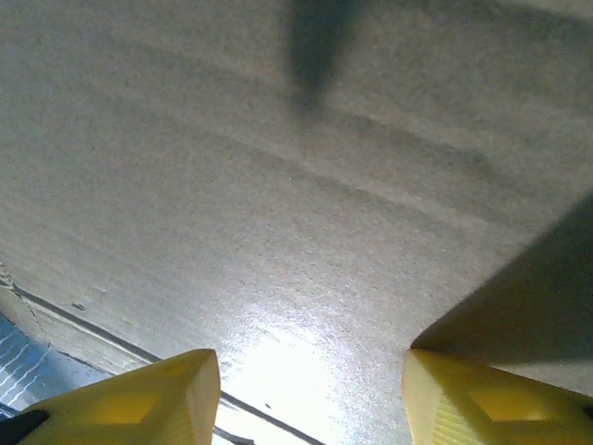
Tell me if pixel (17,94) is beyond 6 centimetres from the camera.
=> Yep.
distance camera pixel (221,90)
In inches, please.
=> ~2.7 inches.
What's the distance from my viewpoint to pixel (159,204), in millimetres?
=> ~99 millimetres.
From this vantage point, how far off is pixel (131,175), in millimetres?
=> ~97 millimetres.
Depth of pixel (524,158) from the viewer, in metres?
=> ~0.054 metres.
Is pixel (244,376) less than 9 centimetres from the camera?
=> Nope.
